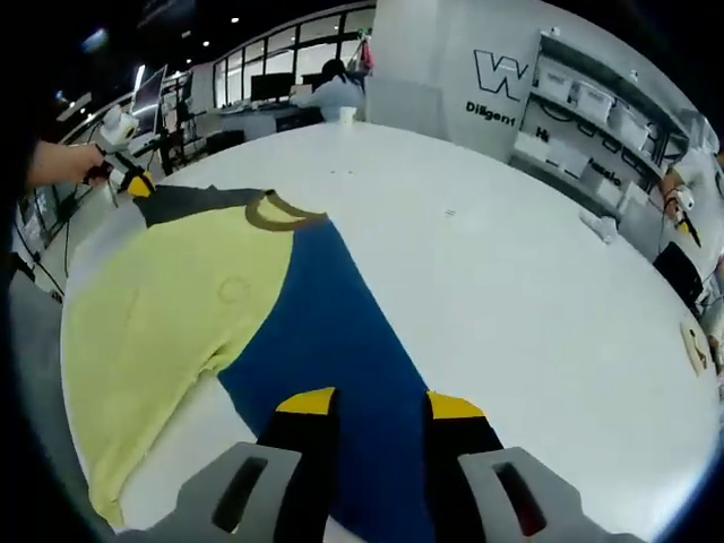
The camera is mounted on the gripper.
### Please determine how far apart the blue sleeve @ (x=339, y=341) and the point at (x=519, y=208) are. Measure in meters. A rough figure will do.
Somewhere around 0.44 metres.

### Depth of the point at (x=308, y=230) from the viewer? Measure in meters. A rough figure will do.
0.27 metres, roughly.

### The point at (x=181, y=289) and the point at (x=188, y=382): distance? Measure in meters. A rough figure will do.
My estimate is 0.11 metres.

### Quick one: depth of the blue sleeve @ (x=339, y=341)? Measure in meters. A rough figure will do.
Looks like 0.18 metres.

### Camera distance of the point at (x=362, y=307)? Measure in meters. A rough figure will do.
Somewhere near 0.20 metres.

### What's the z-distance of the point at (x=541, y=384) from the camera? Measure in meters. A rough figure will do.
That's 0.16 metres.

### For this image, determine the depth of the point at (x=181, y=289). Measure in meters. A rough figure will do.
The depth is 0.19 metres.

